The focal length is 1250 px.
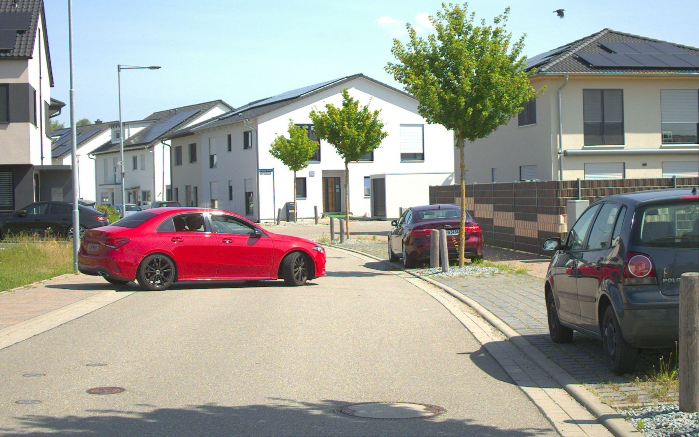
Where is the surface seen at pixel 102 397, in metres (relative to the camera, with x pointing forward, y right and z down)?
(9.38, -1.84, 1.37)

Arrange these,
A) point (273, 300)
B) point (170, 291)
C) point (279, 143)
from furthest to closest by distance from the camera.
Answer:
point (279, 143) → point (170, 291) → point (273, 300)

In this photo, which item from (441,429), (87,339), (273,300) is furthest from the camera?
(273,300)

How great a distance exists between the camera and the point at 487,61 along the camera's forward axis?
26.0 meters

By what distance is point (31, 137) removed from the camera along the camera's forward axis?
43.2 metres

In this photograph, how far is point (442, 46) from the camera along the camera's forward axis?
26109mm

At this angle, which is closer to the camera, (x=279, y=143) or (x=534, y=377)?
(x=534, y=377)

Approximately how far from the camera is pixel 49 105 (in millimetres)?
46438

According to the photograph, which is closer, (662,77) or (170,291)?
(170,291)

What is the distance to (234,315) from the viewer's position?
53.3ft

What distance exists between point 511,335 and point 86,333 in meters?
4.76

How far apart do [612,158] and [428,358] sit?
35919 mm

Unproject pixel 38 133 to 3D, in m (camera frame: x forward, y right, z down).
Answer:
(43.22, -10.69, -2.78)

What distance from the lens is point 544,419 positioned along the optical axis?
851 centimetres

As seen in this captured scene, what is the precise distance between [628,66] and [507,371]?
37.3 metres

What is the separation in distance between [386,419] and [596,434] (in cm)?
144

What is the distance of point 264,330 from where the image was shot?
47.0ft

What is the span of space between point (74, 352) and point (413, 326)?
14.6ft

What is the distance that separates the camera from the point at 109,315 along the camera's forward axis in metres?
16.2

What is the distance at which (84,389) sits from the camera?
982 cm

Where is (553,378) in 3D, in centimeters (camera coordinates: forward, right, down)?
(1056, 174, 138)

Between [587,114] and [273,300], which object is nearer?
[273,300]

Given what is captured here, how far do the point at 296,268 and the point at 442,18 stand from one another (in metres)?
6.74
